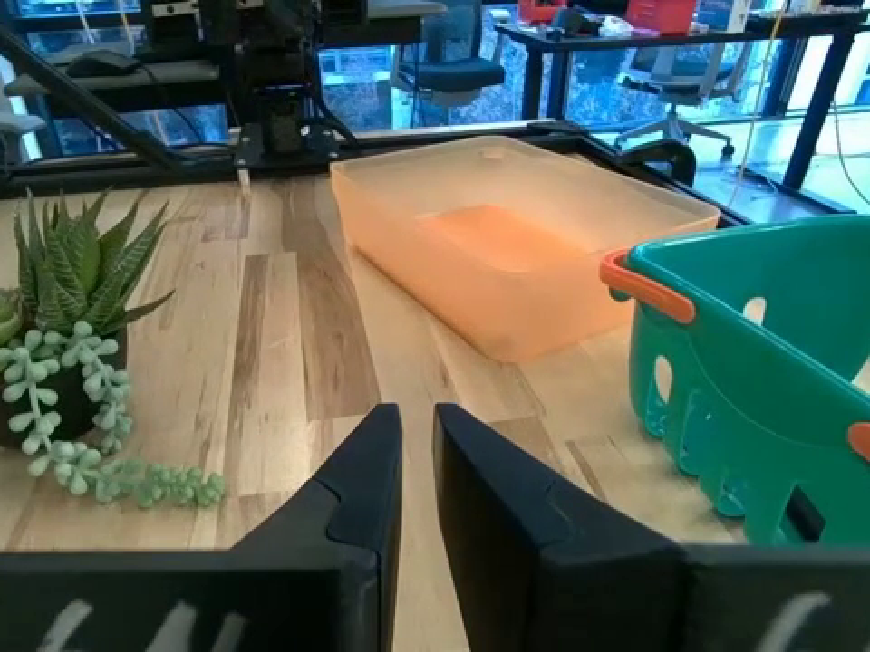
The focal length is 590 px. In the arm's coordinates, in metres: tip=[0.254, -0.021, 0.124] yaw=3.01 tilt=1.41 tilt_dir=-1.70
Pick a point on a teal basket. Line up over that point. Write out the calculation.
Teal basket: at (809, 455)
Spot straight below the gripper: below the picture
Gap right in the picture ≈ 0.132 m
Gap up in the picture ≈ 0.057 m
Picture right, in the arm's axes = (cos(yaw), sin(yaw)) = (cos(3.01), sin(3.01)) = (-0.991, 0.131)
Picture up, in the arm's axes = (-sin(yaw), cos(yaw)) = (-0.131, -0.991)
Move = gap right × picture right + gap up × picture up = 0.132 × (-0.991, 0.131) + 0.057 × (-0.131, -0.991) = (-0.138, -0.039) m
Goal = tip + move = (0.254, -0.021) + (-0.138, -0.039) = (0.116, -0.060) m
Distance to move = √((-0.138)² + (-0.039)²) = 0.143 m
Lined up before moving (within 0.02 m)? 0.143 ≥ 0.02, so no
